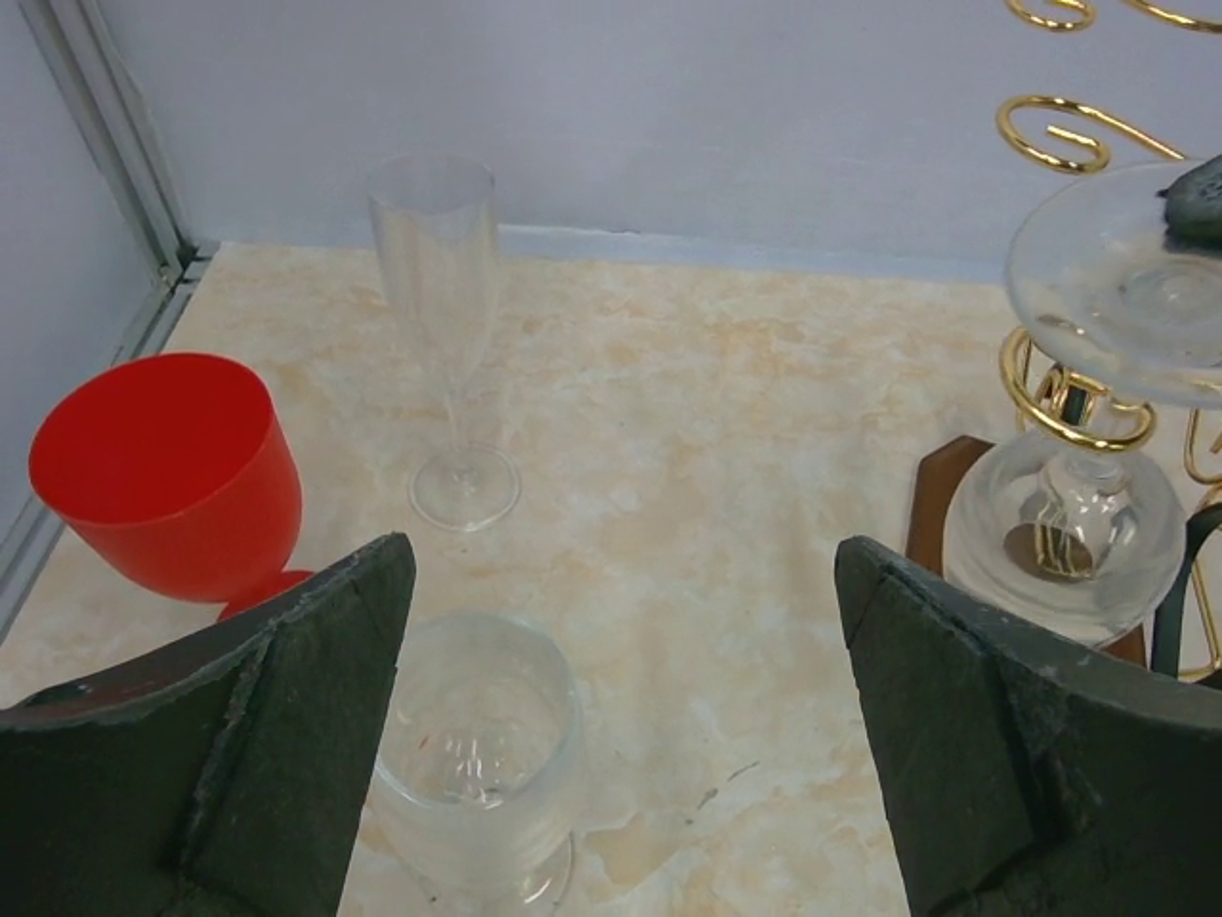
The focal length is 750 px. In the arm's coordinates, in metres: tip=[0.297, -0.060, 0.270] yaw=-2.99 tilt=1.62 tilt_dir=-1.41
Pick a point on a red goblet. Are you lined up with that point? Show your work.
Red goblet: pixel (163, 459)
Going straight down, the gripper lands at: (582, 883)
Offset right in the picture ≈ -0.185 m
Offset up in the picture ≈ 0.120 m
Picture right, in the arm's axes = (cos(yaw), sin(yaw)) = (cos(-2.99), sin(-2.99)) = (-0.989, -0.151)
Picture up, in the arm's axes = (-sin(yaw), cos(yaw)) = (0.151, -0.989)
Move = offset right · picture right + offset up · picture up = -0.185 · (-0.989, -0.151) + 0.120 · (0.151, -0.989) = (0.201, -0.091) m
Target = tip + move = (0.297, -0.060) + (0.201, -0.091) = (0.498, -0.151) m
Length of the move = √(0.201² + (-0.091)²) = 0.221 m
Lined up (within 0.02 m)? 0.221 ≥ 0.02, so no
